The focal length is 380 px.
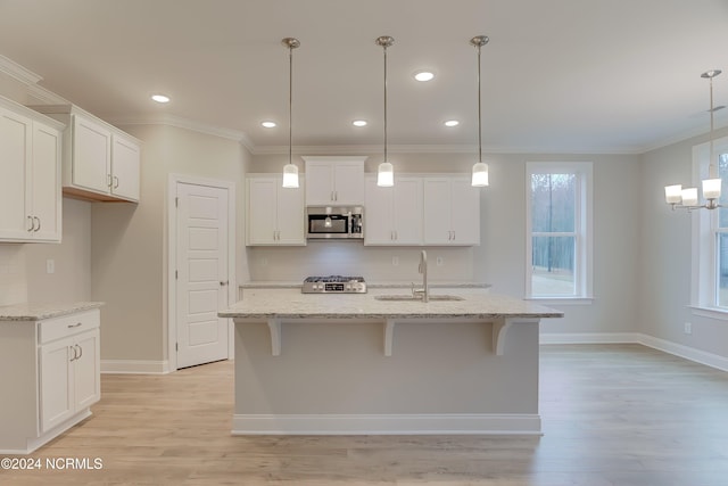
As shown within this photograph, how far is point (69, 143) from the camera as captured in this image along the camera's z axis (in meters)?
3.07

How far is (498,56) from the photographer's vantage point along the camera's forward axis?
2766 millimetres

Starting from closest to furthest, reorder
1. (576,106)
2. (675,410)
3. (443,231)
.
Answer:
1. (675,410)
2. (576,106)
3. (443,231)

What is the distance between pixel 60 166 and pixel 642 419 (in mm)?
4914

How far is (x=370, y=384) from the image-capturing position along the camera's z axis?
270 centimetres

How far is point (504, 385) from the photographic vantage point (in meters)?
2.70

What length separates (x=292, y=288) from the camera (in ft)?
15.2

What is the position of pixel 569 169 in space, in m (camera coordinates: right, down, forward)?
(2.82, -1.01, 5.24)

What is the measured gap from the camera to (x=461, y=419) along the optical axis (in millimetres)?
2680

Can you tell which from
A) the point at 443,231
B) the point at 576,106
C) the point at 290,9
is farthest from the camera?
the point at 443,231

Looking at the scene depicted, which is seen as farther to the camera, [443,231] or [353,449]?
[443,231]

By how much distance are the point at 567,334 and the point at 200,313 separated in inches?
185

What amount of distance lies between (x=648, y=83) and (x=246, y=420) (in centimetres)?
415

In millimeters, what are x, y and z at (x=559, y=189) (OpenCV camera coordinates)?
(2716, -744, 5316)

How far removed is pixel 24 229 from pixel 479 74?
139 inches

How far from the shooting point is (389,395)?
106 inches

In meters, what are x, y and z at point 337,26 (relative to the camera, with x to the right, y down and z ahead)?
(-0.17, -1.36, 2.41)

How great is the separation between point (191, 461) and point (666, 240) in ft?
18.4

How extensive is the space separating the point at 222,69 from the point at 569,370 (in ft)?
14.4

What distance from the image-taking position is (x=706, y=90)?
331cm

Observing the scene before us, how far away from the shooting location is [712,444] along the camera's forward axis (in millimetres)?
2541

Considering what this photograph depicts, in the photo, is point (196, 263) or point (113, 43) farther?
point (196, 263)

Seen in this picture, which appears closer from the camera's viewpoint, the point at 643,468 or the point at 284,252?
the point at 643,468
